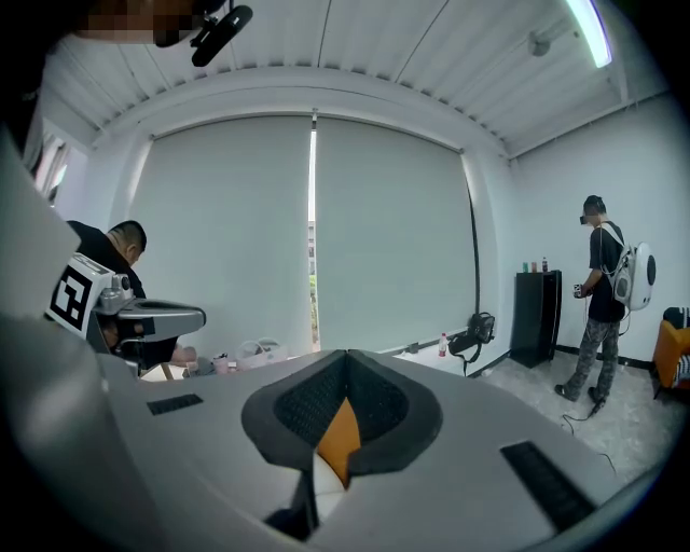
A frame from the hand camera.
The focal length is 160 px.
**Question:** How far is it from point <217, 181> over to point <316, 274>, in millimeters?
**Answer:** 1067 millimeters.

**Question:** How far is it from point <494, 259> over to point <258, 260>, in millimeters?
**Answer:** 2145 millimeters.

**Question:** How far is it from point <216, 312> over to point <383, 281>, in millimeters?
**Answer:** 1253 millimeters.

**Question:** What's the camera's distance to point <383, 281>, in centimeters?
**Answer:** 122.5 centimeters.

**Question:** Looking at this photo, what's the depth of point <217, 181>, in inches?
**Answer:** 37.8 inches.

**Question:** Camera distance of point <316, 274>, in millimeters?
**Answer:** 1104 millimeters.

